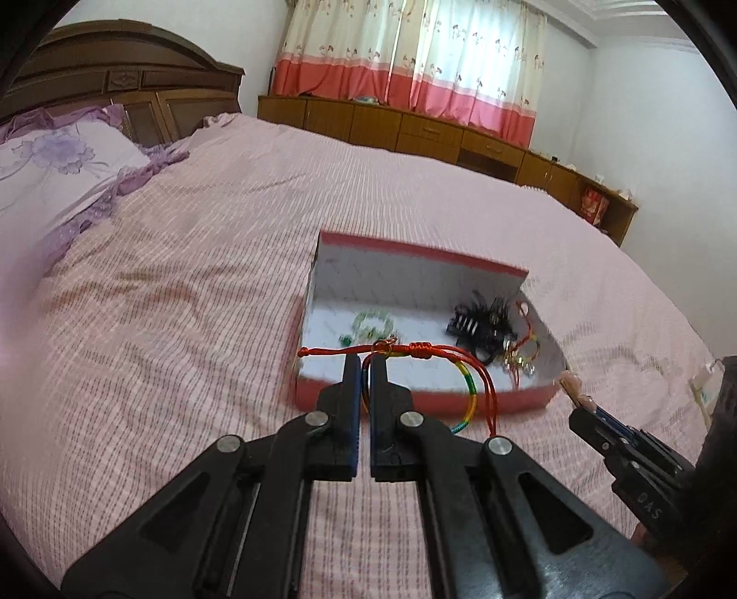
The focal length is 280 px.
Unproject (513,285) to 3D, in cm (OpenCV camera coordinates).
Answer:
(19.8, -1.1, 33.7)

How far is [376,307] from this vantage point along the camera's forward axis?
1.124 ft

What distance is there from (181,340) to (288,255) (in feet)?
0.634

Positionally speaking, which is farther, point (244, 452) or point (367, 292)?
point (367, 292)

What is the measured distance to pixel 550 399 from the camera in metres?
0.242

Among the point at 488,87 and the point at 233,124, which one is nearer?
the point at 233,124

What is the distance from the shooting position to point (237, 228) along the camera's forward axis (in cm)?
42.8

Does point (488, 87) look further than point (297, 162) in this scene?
Yes

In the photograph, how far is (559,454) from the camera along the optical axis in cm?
19.8

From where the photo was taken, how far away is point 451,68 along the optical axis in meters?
1.849

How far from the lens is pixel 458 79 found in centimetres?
191.1

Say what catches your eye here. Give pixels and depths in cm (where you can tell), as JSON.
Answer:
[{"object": "black feathered hair clip", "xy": [482, 323], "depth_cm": 30.2}, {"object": "wooden headboard", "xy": [114, 78]}, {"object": "green bead bracelet", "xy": [374, 323]}, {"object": "red box", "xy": [418, 396]}, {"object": "purple floral pillow", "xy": [55, 155]}, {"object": "pink checked cover", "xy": [185, 323], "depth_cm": 26.1}]

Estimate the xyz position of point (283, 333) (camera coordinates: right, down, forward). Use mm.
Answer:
(-80, 39, 275)

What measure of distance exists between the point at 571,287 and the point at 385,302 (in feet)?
1.400

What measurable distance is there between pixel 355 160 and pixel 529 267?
0.699 meters

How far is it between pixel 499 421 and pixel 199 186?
68.3cm

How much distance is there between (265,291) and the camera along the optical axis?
1.040 ft

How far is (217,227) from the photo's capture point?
0.423 meters
